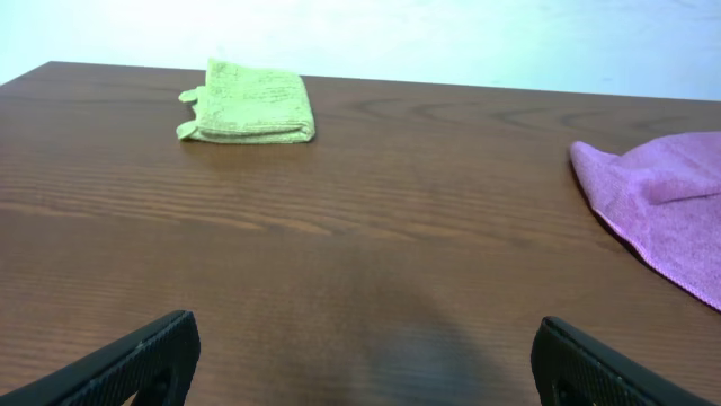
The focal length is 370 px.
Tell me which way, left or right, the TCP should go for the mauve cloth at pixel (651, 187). In this image, the mauve cloth at pixel (651, 187) sits on the gripper's right.
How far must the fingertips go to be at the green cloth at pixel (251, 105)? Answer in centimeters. The gap between the jaw tips and the green cloth at pixel (251, 105) is about 39.3cm.
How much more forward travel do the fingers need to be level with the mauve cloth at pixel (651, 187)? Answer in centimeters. Projected onto the approach axis, the distance from the fingertips to the mauve cloth at pixel (651, 187) comes to 28.6cm.
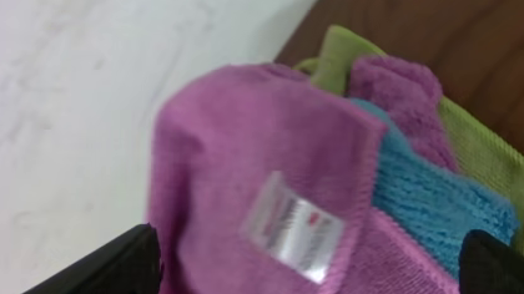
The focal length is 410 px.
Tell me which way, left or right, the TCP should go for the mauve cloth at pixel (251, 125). In this image, the mauve cloth at pixel (251, 125) sits on the gripper's left.
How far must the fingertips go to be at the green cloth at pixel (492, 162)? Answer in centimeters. The gap between the jaw tips and the green cloth at pixel (492, 162) is about 11.8cm.
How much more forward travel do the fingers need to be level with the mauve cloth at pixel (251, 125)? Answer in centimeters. Projected onto the approach axis, the distance from the fingertips to the mauve cloth at pixel (251, 125) comes to 7.1cm.
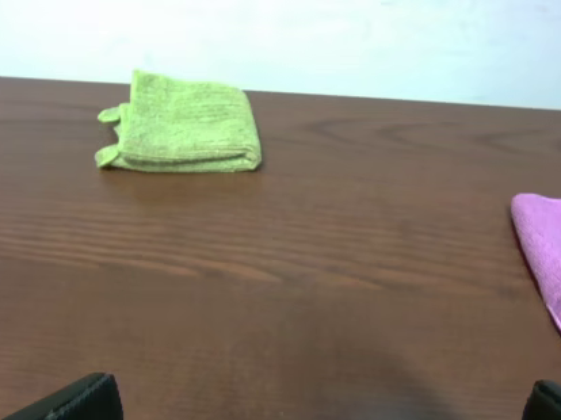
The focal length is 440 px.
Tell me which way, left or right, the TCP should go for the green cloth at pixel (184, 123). In this image, the green cloth sits on the gripper's left.
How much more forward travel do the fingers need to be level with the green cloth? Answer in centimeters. Projected onto the approach axis, the distance from the fingertips to the green cloth comes to 37.4cm.
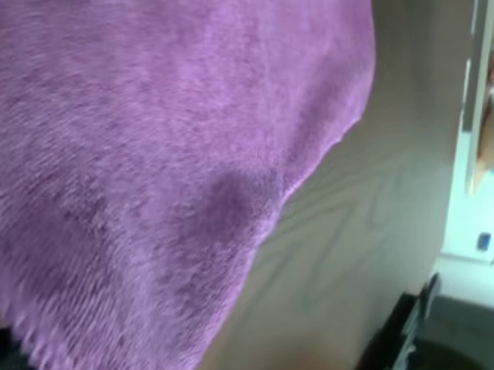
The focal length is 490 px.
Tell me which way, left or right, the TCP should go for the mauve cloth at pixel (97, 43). In this image, the mauve cloth sits on the gripper's left.
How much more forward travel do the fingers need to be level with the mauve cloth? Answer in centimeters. Projected onto the approach axis, the distance from the fingertips to the mauve cloth comes to 6.3cm.
